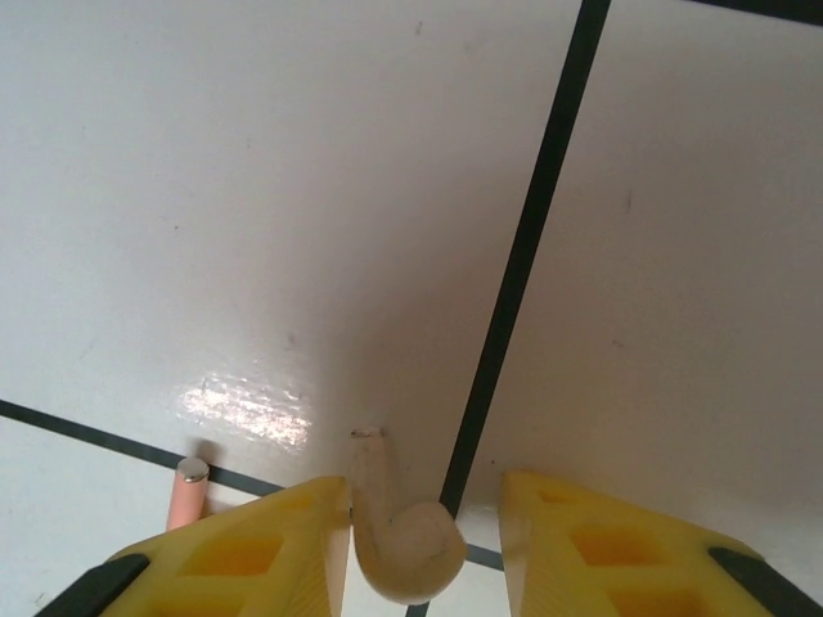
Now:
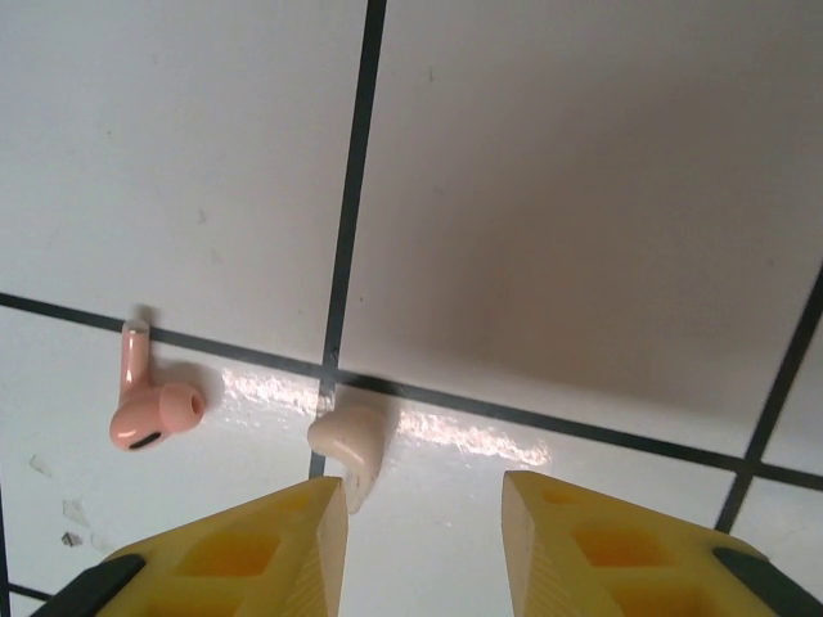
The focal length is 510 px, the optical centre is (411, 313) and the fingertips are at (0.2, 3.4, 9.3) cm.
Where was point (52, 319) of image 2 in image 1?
[82, 442]
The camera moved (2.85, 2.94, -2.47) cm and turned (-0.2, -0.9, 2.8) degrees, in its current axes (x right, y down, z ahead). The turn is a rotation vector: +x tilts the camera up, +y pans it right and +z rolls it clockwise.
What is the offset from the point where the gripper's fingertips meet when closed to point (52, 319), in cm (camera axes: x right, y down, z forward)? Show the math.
Same point in image 1: (82, 442)
Lens distortion: small
Without the rotation = (82, 442) rotated by (0.2, 0.9, -2.8) degrees = (100, 454)
Shift in y = 454 - 319 = 135 px
Pixels from centre = 454 - 313 = 141 px
Depth = (focal length * move down - pixels from centre * move ahead) / shift = (510 * 2.94 - 141 * (-2.47)) / 135 = (1499.4 - (-348.27)) / 135 = 1847.67 / 135 = 13.7 cm
Right of the camera ≈ -9.8 cm
Down from the camera ≈ 0.2 cm
From the fingertips = (right, down, depth) - fingertips = (-9.8, 0.2, 13.7) - (0.2, 3.4, 9.3) = (-10.0, -3.2, 4.4) cm
Is that point where the fingertips would close? no
